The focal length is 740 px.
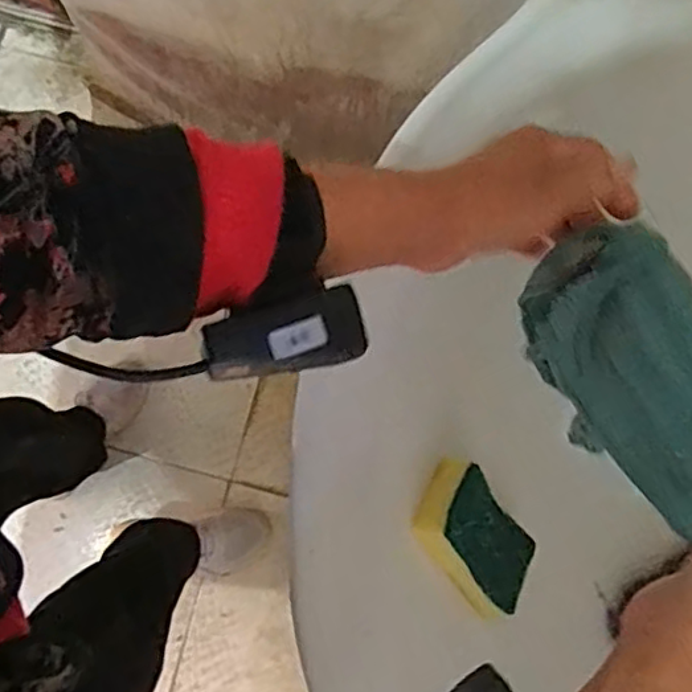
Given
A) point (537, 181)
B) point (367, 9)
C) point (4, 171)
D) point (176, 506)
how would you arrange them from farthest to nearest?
point (176, 506) → point (367, 9) → point (537, 181) → point (4, 171)

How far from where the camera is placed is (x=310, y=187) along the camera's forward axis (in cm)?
31.4

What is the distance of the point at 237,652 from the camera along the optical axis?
1178 mm

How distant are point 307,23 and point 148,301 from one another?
66.4 cm

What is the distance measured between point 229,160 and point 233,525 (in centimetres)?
93.1

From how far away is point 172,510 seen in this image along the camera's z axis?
1.188m

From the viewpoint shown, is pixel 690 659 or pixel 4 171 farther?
pixel 690 659

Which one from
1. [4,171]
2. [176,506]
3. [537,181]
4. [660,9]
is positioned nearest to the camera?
[4,171]

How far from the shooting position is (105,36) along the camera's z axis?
1013 mm

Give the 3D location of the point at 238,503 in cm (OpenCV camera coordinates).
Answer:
(-17.0, 24.4, 118.5)

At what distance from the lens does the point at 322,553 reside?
430 mm

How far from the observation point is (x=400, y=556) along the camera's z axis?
1.534 feet

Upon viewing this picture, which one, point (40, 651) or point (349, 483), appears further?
point (349, 483)

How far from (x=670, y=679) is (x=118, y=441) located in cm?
101.9

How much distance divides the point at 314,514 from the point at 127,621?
0.488 metres

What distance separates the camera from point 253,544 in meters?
1.126

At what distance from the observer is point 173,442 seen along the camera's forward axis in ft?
3.932

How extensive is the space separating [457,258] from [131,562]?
698 millimetres

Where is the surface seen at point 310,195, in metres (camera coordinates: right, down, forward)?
(-0.016, -0.066, 0.315)

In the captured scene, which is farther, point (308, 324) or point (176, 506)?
point (176, 506)

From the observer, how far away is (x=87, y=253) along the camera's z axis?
0.876 ft

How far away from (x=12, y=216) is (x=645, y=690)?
0.296m

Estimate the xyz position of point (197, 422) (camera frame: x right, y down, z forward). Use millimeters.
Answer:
(-240, 121, 1200)
